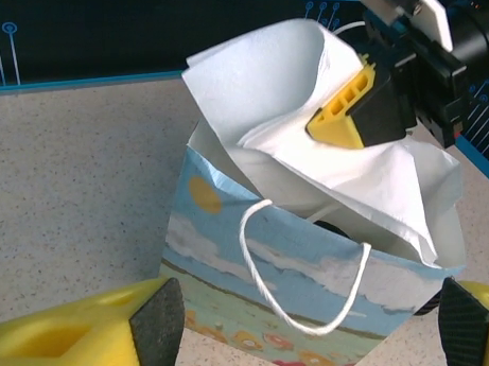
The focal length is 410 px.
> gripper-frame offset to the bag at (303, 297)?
Left by 0.2 in, down by 7.1 in, forward by 6.7 in.
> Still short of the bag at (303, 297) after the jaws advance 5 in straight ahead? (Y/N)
Y.
